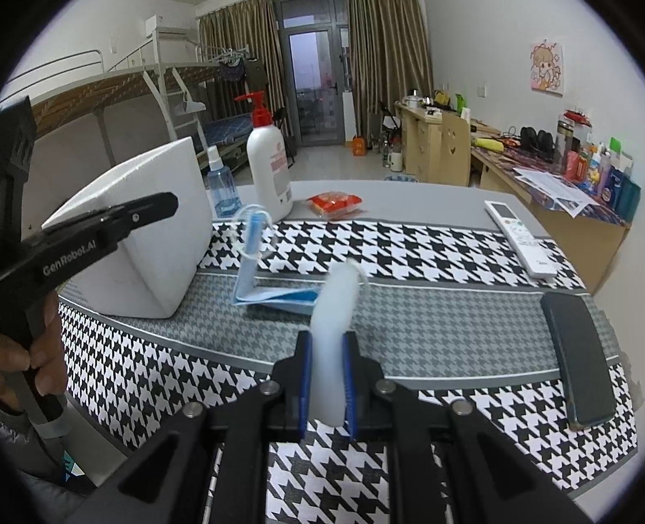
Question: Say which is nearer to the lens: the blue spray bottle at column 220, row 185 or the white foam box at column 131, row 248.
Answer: the white foam box

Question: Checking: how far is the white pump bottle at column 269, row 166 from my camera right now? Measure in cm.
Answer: around 32.8 centimeters

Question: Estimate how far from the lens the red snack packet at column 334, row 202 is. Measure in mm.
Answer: around 365 millimeters

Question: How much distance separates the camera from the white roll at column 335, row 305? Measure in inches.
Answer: around 5.2 inches

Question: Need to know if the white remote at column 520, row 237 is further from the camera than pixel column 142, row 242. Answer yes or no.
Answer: yes

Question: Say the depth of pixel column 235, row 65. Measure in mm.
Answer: around 2110 millimeters

